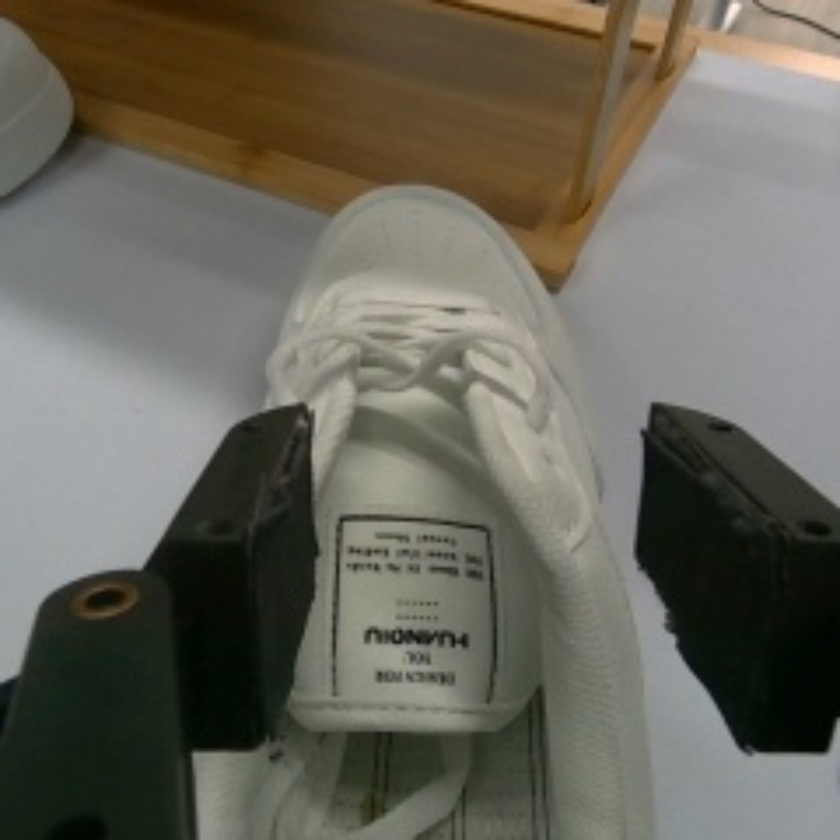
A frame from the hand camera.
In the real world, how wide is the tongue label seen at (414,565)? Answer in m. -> 0.034
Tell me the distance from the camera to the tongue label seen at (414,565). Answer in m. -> 0.168
